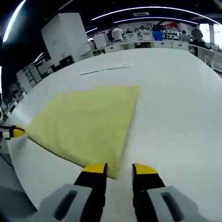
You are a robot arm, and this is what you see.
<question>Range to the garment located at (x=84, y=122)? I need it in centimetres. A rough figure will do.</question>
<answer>21 centimetres.</answer>
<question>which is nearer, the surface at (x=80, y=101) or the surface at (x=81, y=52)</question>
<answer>The surface at (x=80, y=101).</answer>
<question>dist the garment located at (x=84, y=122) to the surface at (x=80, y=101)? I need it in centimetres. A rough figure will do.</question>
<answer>10 centimetres.</answer>
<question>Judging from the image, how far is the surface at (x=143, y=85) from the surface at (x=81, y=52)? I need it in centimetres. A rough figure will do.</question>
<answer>296 centimetres.</answer>
